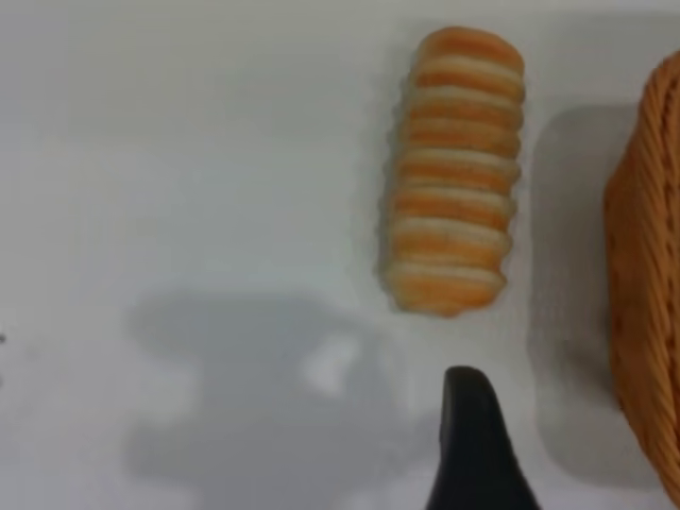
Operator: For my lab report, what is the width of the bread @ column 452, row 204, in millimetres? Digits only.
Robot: 60
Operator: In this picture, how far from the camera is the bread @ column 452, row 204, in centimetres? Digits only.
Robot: 31.1
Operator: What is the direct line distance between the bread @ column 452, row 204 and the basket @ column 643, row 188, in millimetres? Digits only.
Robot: 83
